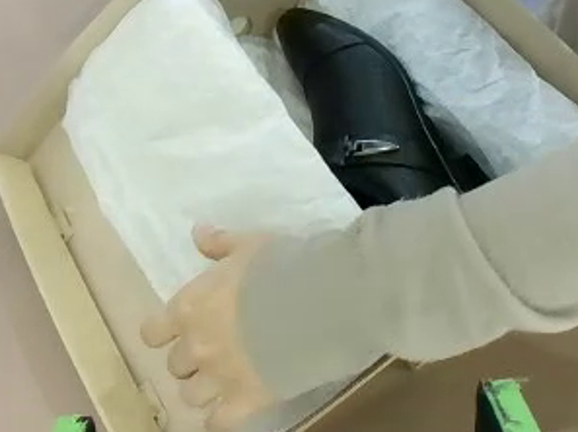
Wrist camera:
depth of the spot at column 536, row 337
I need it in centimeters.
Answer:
about 47.9 cm
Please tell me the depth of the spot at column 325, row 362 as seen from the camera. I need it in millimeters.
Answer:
about 349 mm
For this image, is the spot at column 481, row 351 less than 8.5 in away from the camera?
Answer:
no
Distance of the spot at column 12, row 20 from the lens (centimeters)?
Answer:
about 71.2 cm
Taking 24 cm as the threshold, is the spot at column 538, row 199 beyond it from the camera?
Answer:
yes
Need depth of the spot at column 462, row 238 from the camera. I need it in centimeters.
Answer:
about 31.6 cm
